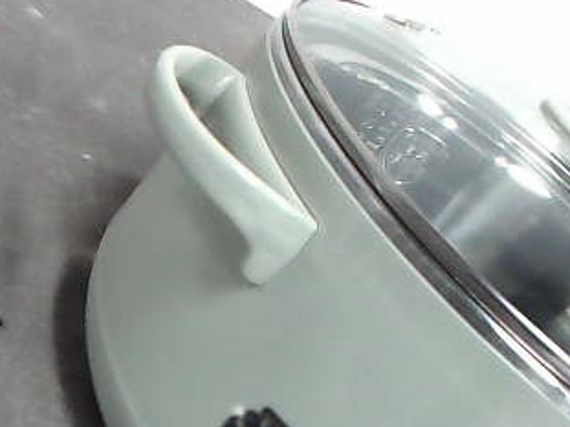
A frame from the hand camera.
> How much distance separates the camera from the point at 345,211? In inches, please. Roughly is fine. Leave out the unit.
8
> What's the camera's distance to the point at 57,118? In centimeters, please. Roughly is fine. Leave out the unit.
42
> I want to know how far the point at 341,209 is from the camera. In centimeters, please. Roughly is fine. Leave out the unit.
21
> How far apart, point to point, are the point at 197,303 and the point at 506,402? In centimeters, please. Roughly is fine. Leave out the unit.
9
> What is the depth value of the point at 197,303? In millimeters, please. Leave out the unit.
232
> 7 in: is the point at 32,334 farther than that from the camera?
Yes.
